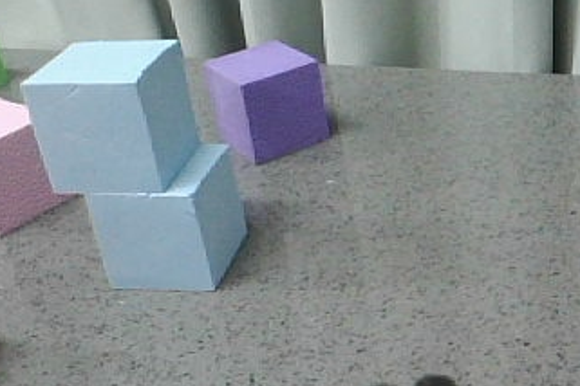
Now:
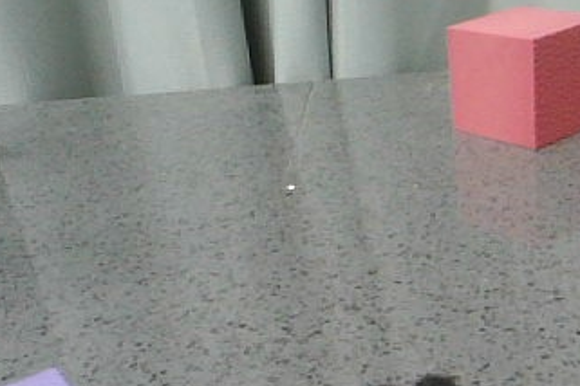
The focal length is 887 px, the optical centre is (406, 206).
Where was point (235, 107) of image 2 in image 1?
[534, 99]
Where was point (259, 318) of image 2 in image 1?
[539, 339]
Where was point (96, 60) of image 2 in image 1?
[421, 31]
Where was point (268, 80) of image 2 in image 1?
[565, 68]
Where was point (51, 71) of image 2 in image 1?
[384, 38]
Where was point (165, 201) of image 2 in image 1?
[472, 200]
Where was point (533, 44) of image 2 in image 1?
out of view
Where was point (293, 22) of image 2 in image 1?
out of view
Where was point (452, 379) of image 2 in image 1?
out of view
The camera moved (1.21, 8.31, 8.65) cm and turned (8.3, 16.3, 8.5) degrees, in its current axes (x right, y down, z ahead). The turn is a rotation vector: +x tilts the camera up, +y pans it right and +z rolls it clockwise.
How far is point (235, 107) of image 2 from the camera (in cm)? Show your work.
Match in image 1: (534, 99)
Lens distortion: small
With the camera's turn undone = (534, 99) rotated by (-8.3, -16.3, -8.5) degrees = (273, 230)
Disparity in y = 230 − 107 = 123 px
Pixels from centre = 230 − 206 = 24 px
Depth = (focal length × move down − pixels from centre × move ahead) ÷ disparity = (887 × 8.31 − 24 × 8.65) ÷ 123 = (7370.97 − 207.6) ÷ 123 = 7163.37 ÷ 123 = 58.2 cm
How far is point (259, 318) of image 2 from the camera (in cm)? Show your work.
Match in image 1: (539, 339)
Lens distortion: small
With the camera's turn undone = (539, 339) rotated by (-8.3, -16.3, -8.5) degrees = (314, 471)
Disparity in y = 471 − 318 = 153 px
Pixels from centre = 471 − 206 = 265 px
Depth = (focal length × move down − pixels from centre × move ahead) ÷ disparity = (887 × 8.31 − 265 × 8.65) ÷ 153 = (7370.97 − 2292.25) ÷ 153 = 5078.72 ÷ 153 = 33.2 cm
